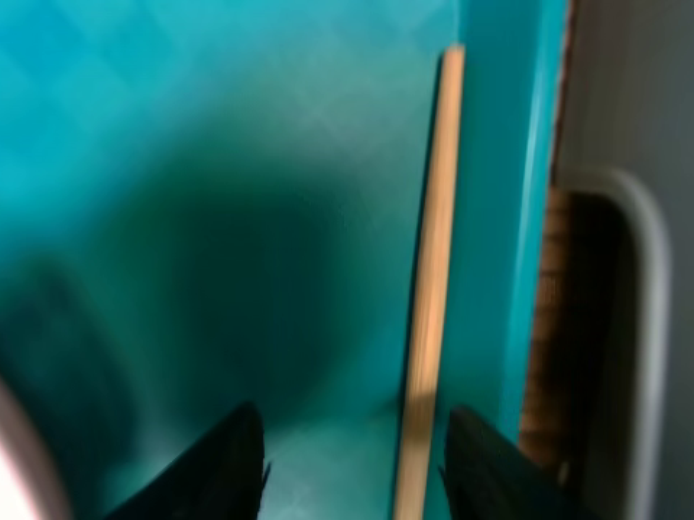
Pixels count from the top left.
the teal tray at (185, 116) to the point at (10, 247) dist = 0.044 meters.
viewer distance to the wooden chopstick at (430, 260) = 0.100 meters.
depth reading for the teal tray at (185, 116) = 0.095 meters.
the point at (389, 123) distance from viewpoint = 0.100 meters.
depth at the point at (172, 266) = 0.098 meters.
the point at (10, 247) distance from lens = 0.094 meters.
the point at (73, 266) camera range = 0.096 meters.
the point at (311, 148) camera range = 0.099 meters.
